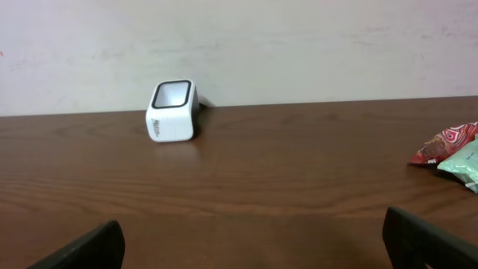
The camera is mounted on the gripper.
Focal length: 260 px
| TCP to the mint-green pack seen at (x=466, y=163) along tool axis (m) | 0.205 |
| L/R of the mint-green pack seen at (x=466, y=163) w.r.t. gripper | right |
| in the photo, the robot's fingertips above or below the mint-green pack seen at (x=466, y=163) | below |
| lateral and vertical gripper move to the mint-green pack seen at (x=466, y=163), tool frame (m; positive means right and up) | 0.270, -0.083 |
